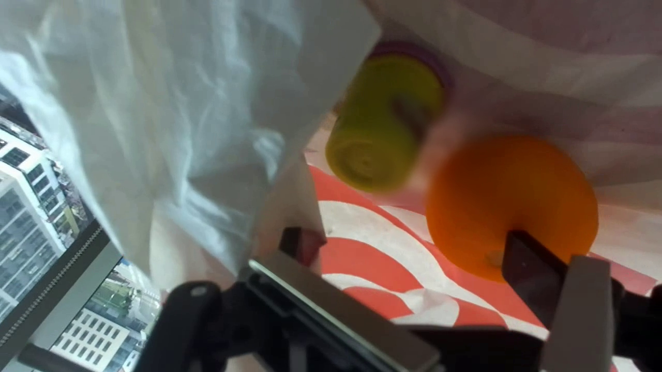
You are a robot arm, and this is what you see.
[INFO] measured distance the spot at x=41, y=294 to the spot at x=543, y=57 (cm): 89.6
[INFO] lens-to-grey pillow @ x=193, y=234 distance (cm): Not in view
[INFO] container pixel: x=375, y=124
